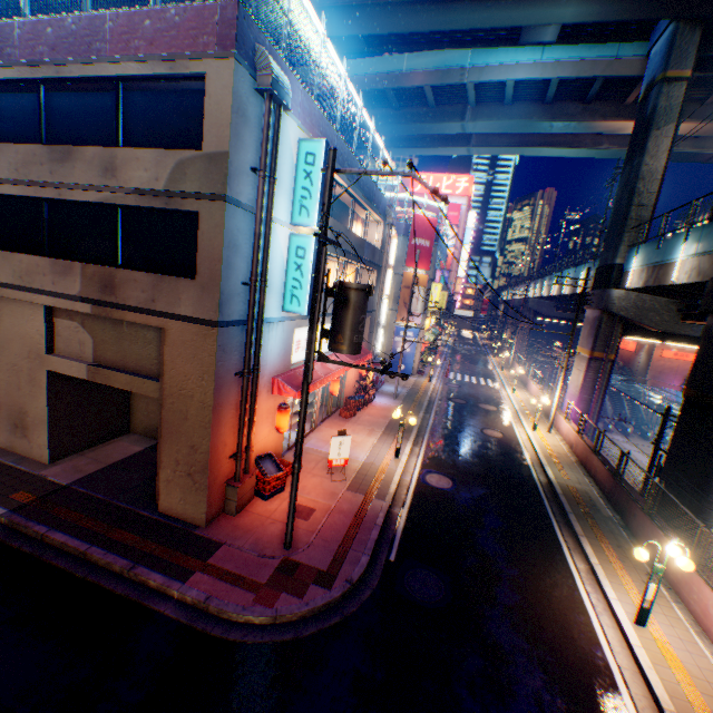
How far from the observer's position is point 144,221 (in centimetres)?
994

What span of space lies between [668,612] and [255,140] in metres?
16.1

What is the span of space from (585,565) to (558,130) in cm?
3516

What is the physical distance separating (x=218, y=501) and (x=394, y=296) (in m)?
22.9

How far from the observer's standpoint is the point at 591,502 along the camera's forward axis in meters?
14.2

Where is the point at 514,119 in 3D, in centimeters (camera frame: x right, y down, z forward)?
(1374, -2063, 3106)

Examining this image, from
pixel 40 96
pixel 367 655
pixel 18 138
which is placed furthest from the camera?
pixel 18 138

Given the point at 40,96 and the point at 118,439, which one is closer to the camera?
the point at 40,96

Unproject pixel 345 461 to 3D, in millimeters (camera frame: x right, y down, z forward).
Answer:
(-402, 3996, 13531)

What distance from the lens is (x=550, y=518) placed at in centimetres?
1314

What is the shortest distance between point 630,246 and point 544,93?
16.1 metres

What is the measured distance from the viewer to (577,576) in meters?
10.4

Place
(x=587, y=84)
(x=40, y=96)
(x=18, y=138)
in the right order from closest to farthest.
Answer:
(x=40, y=96)
(x=18, y=138)
(x=587, y=84)

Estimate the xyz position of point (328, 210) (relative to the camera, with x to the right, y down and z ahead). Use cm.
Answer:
(-64, -330, 802)

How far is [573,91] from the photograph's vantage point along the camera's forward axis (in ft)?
93.8

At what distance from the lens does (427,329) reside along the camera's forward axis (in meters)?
39.8

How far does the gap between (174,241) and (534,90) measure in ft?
109

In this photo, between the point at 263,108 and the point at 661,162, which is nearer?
the point at 263,108

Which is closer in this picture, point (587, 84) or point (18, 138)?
point (18, 138)

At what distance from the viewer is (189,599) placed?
7.87m

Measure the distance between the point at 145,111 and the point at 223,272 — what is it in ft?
16.5

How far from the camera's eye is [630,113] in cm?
2866

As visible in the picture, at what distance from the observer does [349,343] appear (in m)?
8.03
